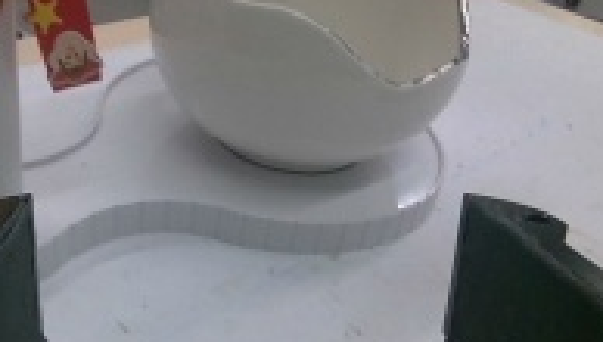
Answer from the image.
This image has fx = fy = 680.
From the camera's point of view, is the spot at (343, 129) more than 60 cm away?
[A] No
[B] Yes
A

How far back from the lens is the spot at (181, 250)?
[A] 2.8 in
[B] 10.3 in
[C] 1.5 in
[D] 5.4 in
B

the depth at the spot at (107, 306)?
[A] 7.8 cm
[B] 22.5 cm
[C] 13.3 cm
B

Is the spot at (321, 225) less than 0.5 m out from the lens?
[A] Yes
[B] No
A

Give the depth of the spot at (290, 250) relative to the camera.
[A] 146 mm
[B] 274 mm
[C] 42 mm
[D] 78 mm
B

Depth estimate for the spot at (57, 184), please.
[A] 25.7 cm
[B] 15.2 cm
A

